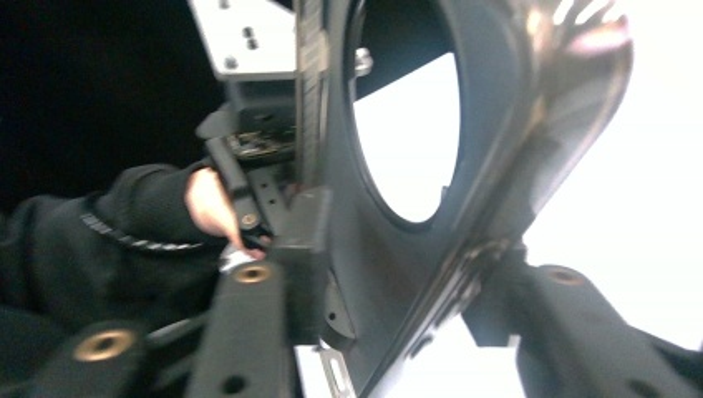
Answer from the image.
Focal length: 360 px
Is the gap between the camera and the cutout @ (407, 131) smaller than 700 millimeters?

yes

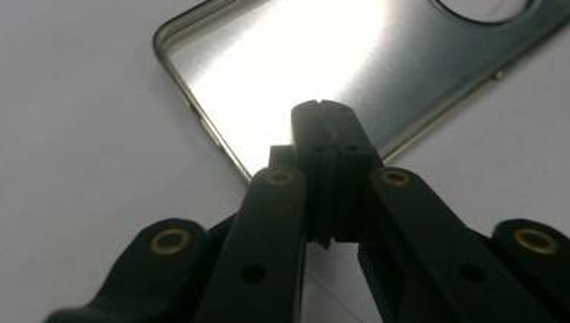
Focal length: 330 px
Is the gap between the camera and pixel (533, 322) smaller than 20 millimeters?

no

